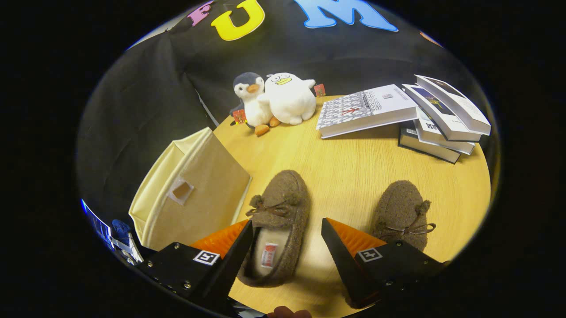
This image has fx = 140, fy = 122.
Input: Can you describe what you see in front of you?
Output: I see a light wooden table through a wide, round view, with a pair of brown slippers with bows near my gripper and a cream-coloured storage box to the left. Further back are two plush toys, one of them a penguin, and some thick books on the right. Behind the table is dark material with large colourful letters above it.
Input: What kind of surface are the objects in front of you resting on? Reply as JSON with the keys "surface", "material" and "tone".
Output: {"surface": "table", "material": "wood", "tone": "light"}
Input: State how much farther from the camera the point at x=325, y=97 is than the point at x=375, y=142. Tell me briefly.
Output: Just about 9 in.
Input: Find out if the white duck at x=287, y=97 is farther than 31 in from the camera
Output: no
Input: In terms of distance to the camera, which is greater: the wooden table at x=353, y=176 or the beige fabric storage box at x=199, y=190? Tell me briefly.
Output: The wooden table, it's more distant.
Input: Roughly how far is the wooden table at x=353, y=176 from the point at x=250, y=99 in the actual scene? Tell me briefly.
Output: Straight line: 15 in.
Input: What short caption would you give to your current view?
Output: Slippers, plush toys and books on a table
